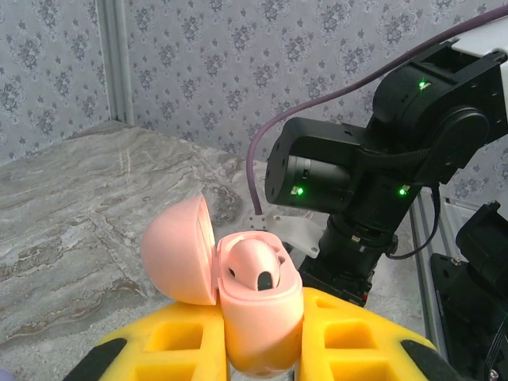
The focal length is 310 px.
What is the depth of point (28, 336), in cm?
30.6
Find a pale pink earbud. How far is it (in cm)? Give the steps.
Pixel: (252, 261)
Edges: (227, 264), (279, 264)
Apparent size = 279 - 227 = 52 px
Real size ≈ 1.2 cm
Depth = focal length * real size / apparent size = 310 * 1.2 / 52 = 7.2 cm
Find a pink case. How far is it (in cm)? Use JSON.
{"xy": [186, 269], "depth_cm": 6.9}
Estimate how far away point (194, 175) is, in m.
0.59
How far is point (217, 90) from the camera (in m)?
0.70
